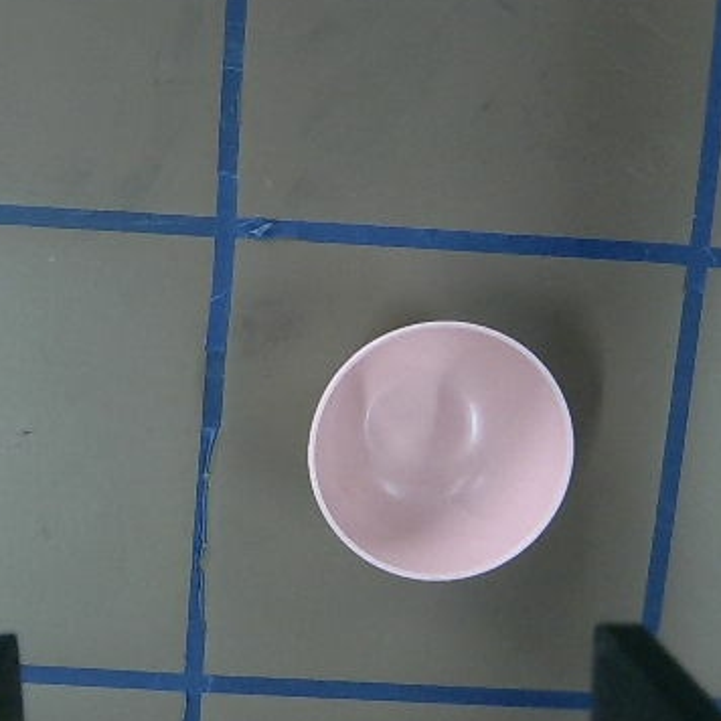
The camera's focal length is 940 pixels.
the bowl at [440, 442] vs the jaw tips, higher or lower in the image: higher
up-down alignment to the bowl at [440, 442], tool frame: 4 centimeters down
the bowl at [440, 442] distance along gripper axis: 31 centimeters
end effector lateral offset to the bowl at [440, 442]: 9 centimeters to the right
